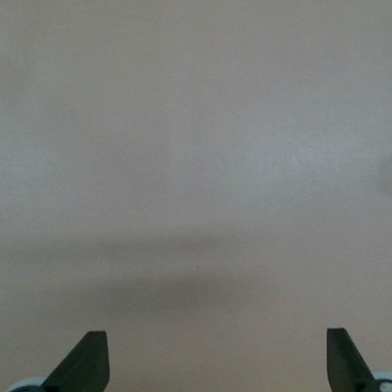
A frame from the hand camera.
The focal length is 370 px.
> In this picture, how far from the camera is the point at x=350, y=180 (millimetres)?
565mm.
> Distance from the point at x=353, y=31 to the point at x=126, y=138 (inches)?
15.6in.
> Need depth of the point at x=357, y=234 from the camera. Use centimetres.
56.6cm.
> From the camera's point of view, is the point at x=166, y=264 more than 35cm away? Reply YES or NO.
YES.
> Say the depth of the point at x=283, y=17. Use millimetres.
570mm.
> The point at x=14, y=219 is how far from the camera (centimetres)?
63.9cm.
